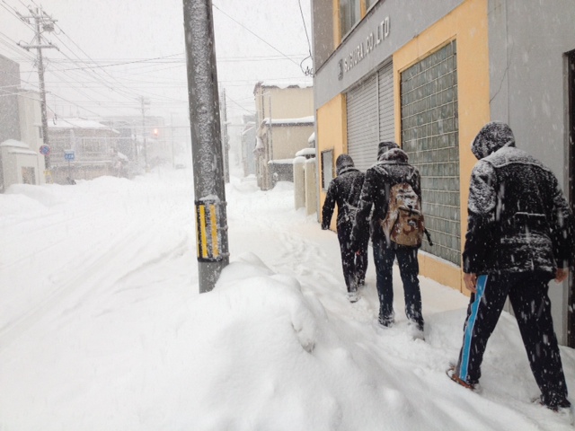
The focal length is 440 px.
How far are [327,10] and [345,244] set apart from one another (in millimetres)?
8837

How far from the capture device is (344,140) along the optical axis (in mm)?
10688

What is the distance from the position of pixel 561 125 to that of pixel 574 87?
0.30 m

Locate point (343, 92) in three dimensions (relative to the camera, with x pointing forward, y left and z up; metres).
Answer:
(10.61, -1.34, 2.93)

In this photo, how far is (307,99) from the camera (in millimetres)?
33719

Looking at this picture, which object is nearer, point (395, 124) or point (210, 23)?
point (210, 23)

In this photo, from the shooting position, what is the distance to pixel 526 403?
2930mm

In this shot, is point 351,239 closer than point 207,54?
No

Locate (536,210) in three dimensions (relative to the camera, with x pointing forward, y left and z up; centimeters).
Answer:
(279, -157, 3)

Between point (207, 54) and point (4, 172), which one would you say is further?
point (4, 172)

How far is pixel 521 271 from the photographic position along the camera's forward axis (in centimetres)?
275

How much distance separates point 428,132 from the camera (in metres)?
6.37

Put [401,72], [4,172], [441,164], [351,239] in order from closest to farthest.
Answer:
[351,239] → [441,164] → [401,72] → [4,172]

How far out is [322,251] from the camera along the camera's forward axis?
333 inches

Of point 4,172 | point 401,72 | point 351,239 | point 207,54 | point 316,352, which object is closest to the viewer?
point 316,352

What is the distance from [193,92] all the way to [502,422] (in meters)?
3.08

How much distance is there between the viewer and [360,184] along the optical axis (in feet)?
17.5

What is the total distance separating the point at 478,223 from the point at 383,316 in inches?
68.5

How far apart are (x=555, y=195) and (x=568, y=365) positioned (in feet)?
4.79

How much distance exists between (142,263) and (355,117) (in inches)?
223

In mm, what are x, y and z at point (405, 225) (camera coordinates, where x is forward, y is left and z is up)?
(3902, -1040, -91)

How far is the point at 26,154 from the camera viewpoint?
36438 mm

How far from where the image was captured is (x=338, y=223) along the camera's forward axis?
555 cm
